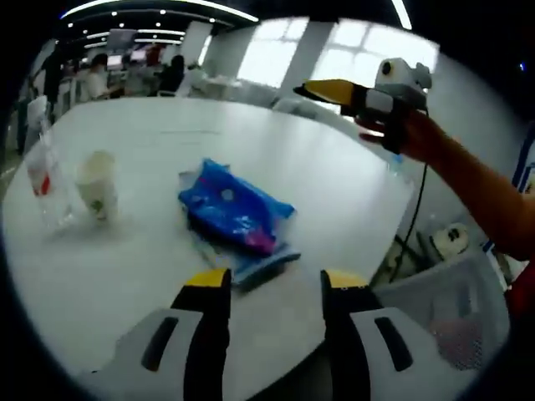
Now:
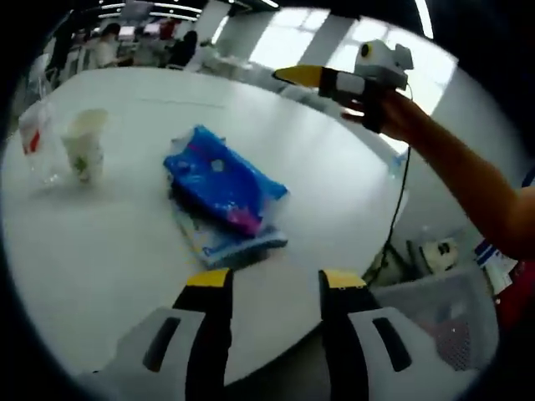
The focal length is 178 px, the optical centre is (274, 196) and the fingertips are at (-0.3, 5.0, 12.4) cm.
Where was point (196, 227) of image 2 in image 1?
[217, 253]
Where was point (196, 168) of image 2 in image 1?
[208, 200]
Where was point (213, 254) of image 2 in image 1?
[238, 274]
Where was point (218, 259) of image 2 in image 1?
[243, 278]
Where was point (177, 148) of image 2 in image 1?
[187, 181]
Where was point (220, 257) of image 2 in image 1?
[244, 276]
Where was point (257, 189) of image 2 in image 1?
[266, 211]
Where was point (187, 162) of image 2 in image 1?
[200, 196]
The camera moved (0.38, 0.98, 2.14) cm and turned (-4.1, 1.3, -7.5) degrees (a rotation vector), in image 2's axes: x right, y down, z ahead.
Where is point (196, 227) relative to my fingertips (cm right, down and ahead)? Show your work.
In image 1: (217, 253)
Lens distortion: too large to triangulate
Depth ≈ 17.3 cm
Right of the camera ≈ -8.3 cm
Down from the camera ≈ 3.3 cm
From the fingertips = (right, down, depth) − fingertips = (-8.3, 3.3, 17.3) − (-0.3, 5.0, 12.4) = (-8.0, -1.7, 4.9) cm
Between the fingers? no
